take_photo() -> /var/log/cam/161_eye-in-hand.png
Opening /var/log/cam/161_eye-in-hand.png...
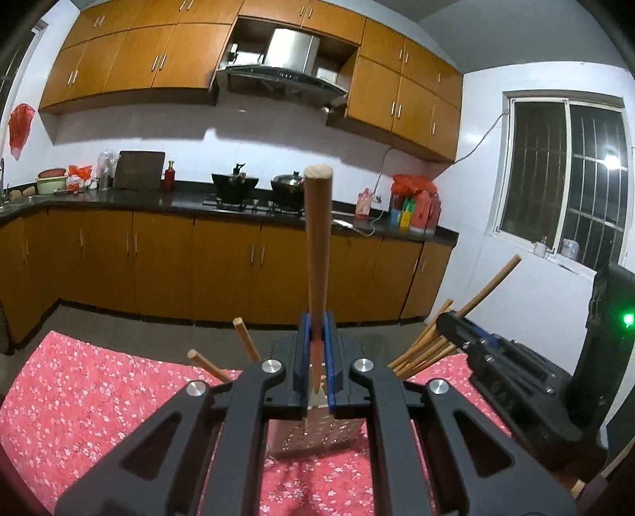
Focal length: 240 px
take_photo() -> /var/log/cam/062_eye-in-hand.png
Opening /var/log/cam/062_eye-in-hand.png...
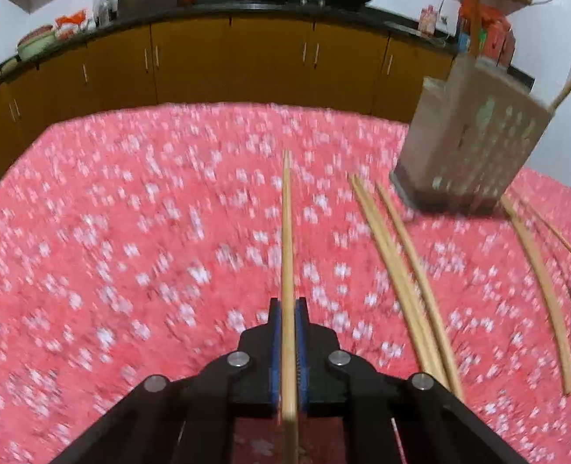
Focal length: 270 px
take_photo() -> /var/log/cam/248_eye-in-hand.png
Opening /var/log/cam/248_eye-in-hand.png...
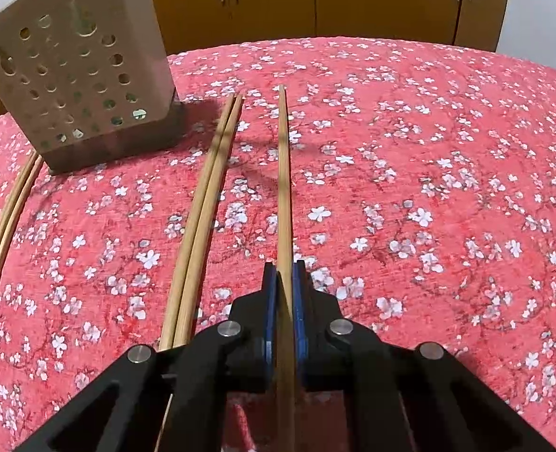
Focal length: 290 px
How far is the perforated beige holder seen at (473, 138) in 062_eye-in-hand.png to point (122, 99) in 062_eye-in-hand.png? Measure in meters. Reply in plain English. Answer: About 1.50 m apart.
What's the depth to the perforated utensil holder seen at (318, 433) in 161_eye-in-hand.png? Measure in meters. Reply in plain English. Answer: I'd estimate 0.25 m.
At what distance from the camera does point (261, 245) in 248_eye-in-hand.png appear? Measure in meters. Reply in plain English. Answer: 0.14 m or so.
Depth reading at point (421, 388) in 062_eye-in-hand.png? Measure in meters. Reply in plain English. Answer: 0.06 m from the camera.
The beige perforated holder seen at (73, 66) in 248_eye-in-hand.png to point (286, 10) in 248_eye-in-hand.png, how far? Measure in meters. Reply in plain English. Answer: I'd say 1.24 m.
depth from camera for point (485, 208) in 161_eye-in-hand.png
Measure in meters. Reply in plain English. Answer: I'd say 1.53 m.
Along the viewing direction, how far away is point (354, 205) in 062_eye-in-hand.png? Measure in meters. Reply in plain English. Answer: It's roughly 0.22 m from the lens.
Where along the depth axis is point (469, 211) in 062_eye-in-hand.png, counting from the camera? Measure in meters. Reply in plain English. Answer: Maybe 0.23 m.
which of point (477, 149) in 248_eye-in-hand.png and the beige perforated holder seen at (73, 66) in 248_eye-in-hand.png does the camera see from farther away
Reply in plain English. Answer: That's point (477, 149) in 248_eye-in-hand.png.
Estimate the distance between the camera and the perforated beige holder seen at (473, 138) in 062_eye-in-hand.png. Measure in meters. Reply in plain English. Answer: About 0.17 m from the camera.
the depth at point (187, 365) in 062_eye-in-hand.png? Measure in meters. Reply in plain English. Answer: Roughly 0.12 m from the viewpoint.
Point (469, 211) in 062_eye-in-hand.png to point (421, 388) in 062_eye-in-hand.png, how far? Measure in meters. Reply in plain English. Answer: That's roughly 0.24 m.
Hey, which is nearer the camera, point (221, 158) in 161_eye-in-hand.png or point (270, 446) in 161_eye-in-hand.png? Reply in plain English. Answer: Pretty sure it's point (270, 446) in 161_eye-in-hand.png.
